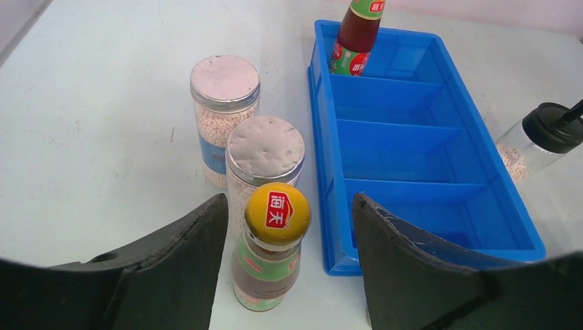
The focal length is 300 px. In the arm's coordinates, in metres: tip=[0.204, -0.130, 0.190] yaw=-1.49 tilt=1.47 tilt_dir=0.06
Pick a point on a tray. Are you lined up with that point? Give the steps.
Tray: at (405, 148)
Going straight down, the gripper lands at: (289, 201)
Error right in the picture ≈ 0.185 m
Error up in the picture ≈ 0.177 m
Picture right, in the arm's axes = (cos(yaw), sin(yaw)) = (cos(-1.49), sin(-1.49)) = (0.081, -0.997)
Picture up, in the arm's axes = (-sin(yaw), cos(yaw)) = (0.997, 0.081)
Move = error right * picture right + error up * picture up = 0.185 * (0.081, -0.997) + 0.177 * (0.997, 0.081) = (0.191, -0.170) m
New position = tip + move = (0.204, -0.130) + (0.191, -0.170) = (0.395, -0.300) m
Length of the move = sqrt(0.191^2 + (-0.170)^2) = 0.256 m
Lined up (within 0.02 m)? 0.256 >= 0.02, so no
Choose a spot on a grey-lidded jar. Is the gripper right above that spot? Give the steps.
Grey-lidded jar: at (266, 148)
Going straight down, the gripper lands at: (289, 201)
Error right in the picture ≈ -0.011 m
Error up in the picture ≈ 0.060 m
Picture right, in the arm's axes = (cos(yaw), sin(yaw)) = (cos(-1.49), sin(-1.49)) = (0.081, -0.997)
Picture up, in the arm's axes = (-sin(yaw), cos(yaw)) = (0.997, 0.081)
Move = error right * picture right + error up * picture up = -0.011 * (0.081, -0.997) + 0.060 * (0.997, 0.081) = (0.059, 0.016) m
New position = tip + move = (0.204, -0.130) + (0.059, 0.016) = (0.263, -0.114) m
Length of the move = sqrt(0.059^2 + 0.016^2) = 0.061 m
Lined up (within 0.02 m)? 0.061 >= 0.02, so no
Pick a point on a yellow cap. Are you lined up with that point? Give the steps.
Yellow cap: at (278, 213)
Going straight down, the gripper lands at: (289, 201)
Error right in the picture ≈ -0.006 m
Error up in the picture ≈ -0.009 m
Picture right, in the arm's axes = (cos(yaw), sin(yaw)) = (cos(-1.49), sin(-1.49)) = (0.081, -0.997)
Picture up, in the arm's axes = (-sin(yaw), cos(yaw)) = (0.997, 0.081)
Move = error right * picture right + error up * picture up = -0.006 * (0.081, -0.997) + (-0.009) * (0.997, 0.081) = (-0.009, 0.005) m
New position = tip + move = (0.204, -0.130) + (-0.009, 0.005) = (0.195, -0.125) m
Length of the move = sqrt((-0.009)^2 + 0.005^2) = 0.010 m
Lined up (within 0.02 m)? 0.010 < 0.02, so yes
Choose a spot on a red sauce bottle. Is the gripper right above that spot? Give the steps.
Red sauce bottle: at (361, 22)
Going straight down, the gripper lands at: (289, 201)
Error right in the picture ≈ 0.097 m
Error up in the picture ≈ 0.281 m
Picture right, in the arm's axes = (cos(yaw), sin(yaw)) = (cos(-1.49), sin(-1.49)) = (0.081, -0.997)
Picture up, in the arm's axes = (-sin(yaw), cos(yaw)) = (0.997, 0.081)
Move = error right * picture right + error up * picture up = 0.097 * (0.081, -0.997) + 0.281 * (0.997, 0.081) = (0.288, -0.074) m
New position = tip + move = (0.204, -0.130) + (0.288, -0.074) = (0.492, -0.204) m
Length of the move = sqrt(0.288^2 + (-0.074)^2) = 0.297 m
Lined up (within 0.02 m)? 0.297 >= 0.02, so no
